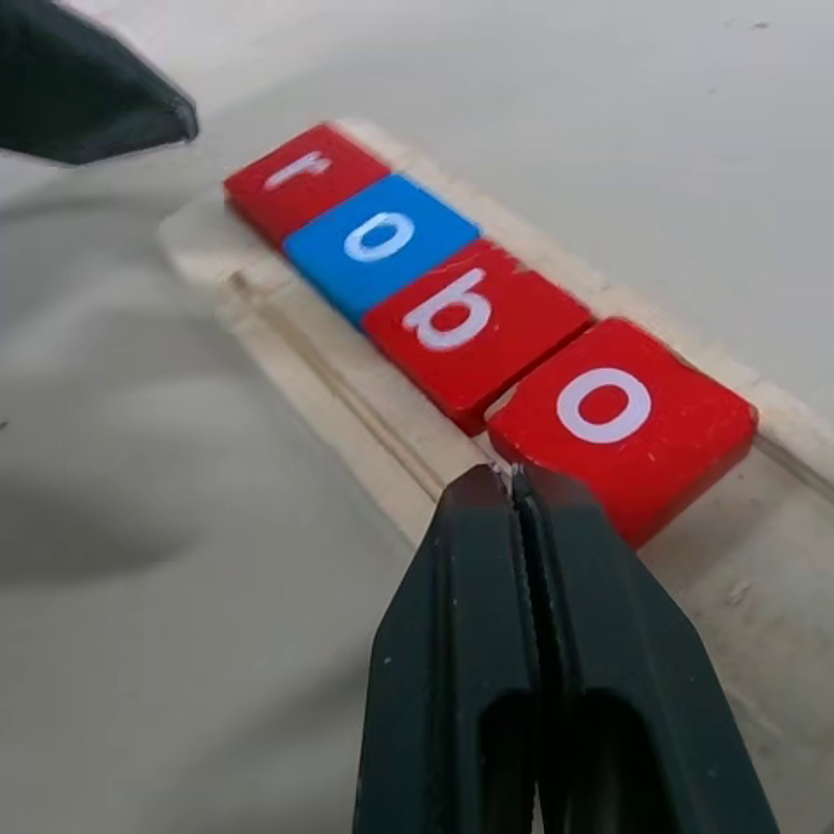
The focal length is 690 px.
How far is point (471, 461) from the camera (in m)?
0.111
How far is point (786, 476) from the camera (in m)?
0.102
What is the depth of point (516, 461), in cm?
10.7
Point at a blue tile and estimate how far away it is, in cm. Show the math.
Pixel: (364, 251)
Edges: (316, 286), (435, 198)
Size in pixels = √((435 − 316)² + (286 − 198)²) = 148 px
Actual size ≈ 3.2 cm
Depth = focal length × actual size ÷ size in pixels = 690 × 3.2 ÷ 148 = 14.9 cm
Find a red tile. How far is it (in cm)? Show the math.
Pixel: (614, 412)
Edges: (538, 368), (708, 486)
Size in pixels = √((708 − 538)² + (486 − 368)²) = 207 px
Actual size ≈ 3.2 cm
Depth = focal length × actual size ÷ size in pixels = 690 × 3.2 ÷ 207 = 10.7 cm
